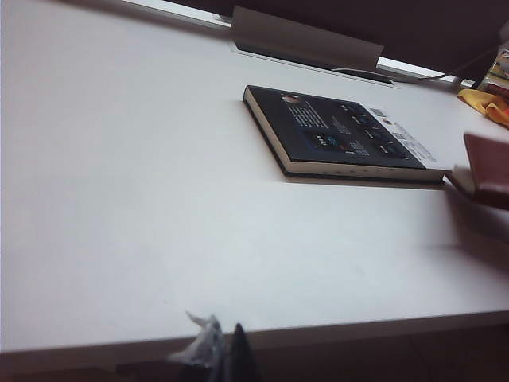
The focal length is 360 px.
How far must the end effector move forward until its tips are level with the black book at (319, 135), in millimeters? 340 mm
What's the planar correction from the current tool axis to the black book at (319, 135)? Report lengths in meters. 0.074 m to the right / 0.069 m down
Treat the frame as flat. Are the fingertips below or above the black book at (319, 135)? below
